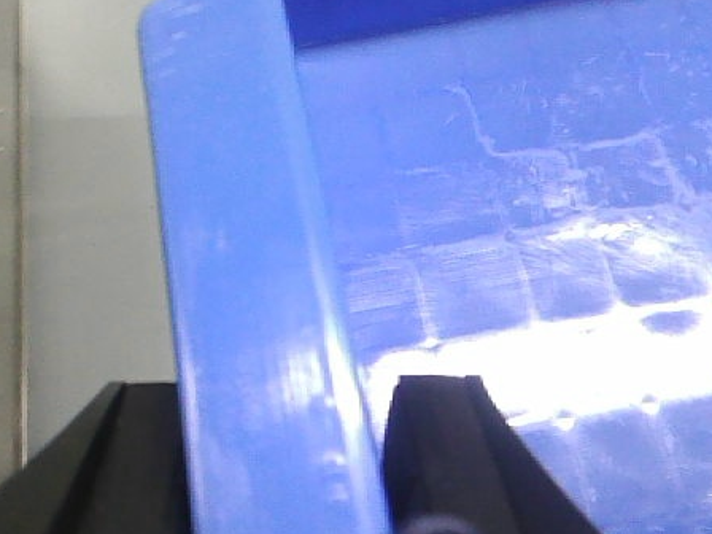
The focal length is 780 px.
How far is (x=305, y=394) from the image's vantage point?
0.10m

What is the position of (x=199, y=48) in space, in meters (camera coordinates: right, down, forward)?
(-0.021, -0.029, 0.100)

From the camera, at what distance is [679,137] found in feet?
0.97

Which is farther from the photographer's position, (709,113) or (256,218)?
(709,113)

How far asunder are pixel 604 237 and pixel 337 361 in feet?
0.63

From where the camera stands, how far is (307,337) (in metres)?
0.10

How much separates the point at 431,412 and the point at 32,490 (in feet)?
0.15

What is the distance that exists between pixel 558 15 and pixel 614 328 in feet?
0.43

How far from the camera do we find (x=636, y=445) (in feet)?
0.89

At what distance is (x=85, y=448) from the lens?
0.09 m

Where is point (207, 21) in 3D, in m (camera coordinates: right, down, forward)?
(-0.020, -0.033, 0.103)

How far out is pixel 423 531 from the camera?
3.39 inches

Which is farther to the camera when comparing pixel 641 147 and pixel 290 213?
pixel 641 147

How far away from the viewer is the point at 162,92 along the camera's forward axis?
97 mm

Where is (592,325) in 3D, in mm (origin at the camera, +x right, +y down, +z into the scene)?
(75, 18, 265)

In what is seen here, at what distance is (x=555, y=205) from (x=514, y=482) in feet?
0.66

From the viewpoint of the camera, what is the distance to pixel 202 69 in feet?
0.32

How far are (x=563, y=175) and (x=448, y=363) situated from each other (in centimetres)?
8.5

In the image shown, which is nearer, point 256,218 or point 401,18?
point 256,218

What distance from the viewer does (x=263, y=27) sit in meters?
0.10

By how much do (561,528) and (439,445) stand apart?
17mm
